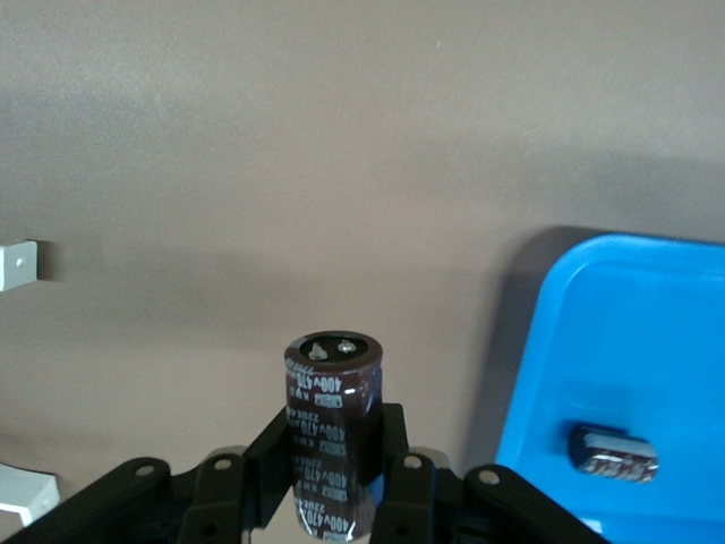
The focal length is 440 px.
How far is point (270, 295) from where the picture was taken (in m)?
0.272

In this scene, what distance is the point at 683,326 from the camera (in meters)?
0.284

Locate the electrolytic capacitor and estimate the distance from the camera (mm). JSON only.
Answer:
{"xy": [330, 425], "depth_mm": 124}

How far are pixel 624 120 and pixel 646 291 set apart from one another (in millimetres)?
107

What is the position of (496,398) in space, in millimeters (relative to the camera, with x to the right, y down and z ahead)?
(89, 83, 300)

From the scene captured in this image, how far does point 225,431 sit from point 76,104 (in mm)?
219

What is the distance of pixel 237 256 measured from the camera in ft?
0.866

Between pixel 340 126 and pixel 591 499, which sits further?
pixel 591 499

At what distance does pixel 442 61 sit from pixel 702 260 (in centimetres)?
17.8

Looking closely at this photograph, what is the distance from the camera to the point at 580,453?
0.291 metres

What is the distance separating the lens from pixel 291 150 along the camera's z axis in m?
0.246

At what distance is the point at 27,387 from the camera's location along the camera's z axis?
0.941 feet

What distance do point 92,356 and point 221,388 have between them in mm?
84

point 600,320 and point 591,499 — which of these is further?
point 591,499

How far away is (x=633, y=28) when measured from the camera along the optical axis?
23.1 cm

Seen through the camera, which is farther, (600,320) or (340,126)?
(600,320)

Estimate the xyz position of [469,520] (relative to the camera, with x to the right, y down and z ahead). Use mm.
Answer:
(25, 59, 105)

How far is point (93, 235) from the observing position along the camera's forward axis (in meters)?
0.258
